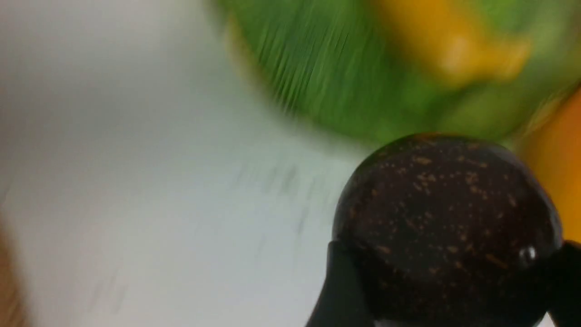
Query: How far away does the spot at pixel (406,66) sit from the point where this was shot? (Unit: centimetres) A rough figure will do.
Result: Approximately 24 cm.
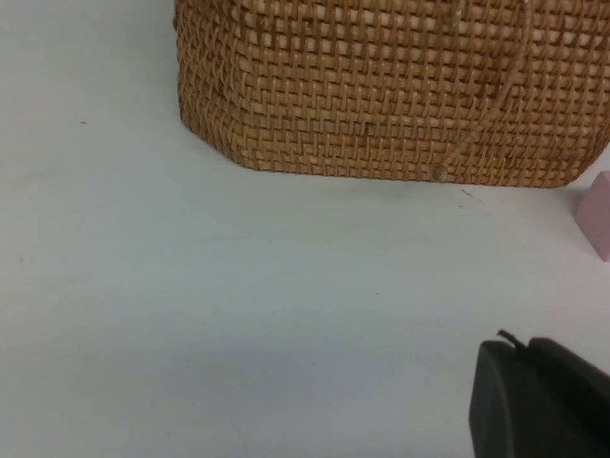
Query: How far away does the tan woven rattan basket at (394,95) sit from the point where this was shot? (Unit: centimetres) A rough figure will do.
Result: Approximately 29 cm.
